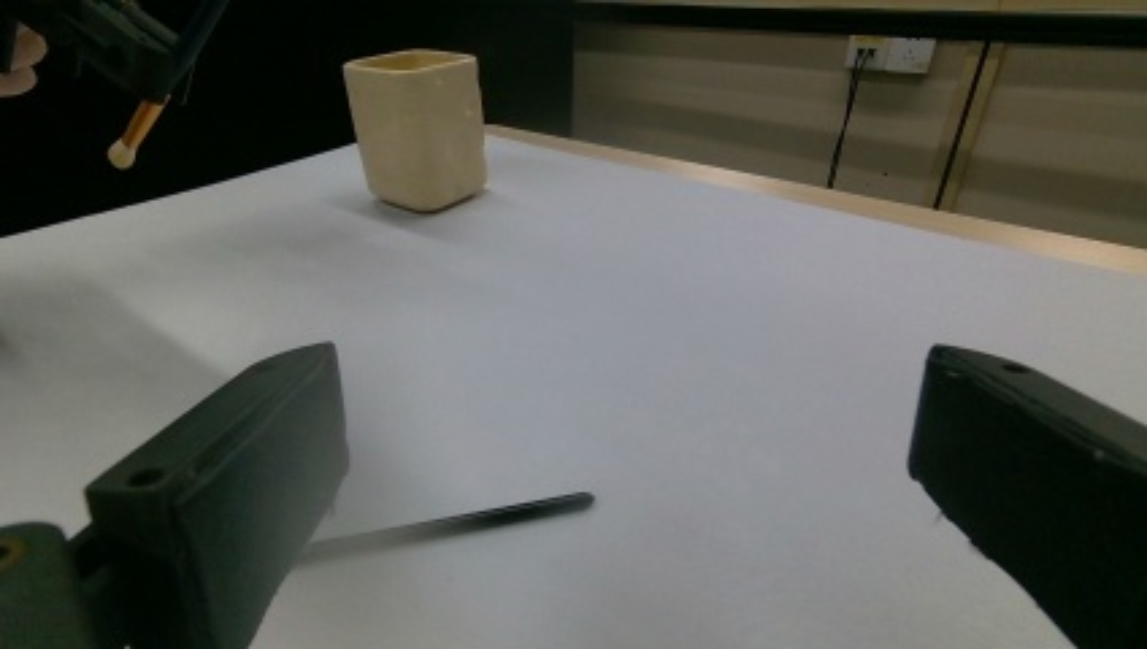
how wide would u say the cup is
around 9.8 cm
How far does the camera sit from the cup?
around 41.9 cm
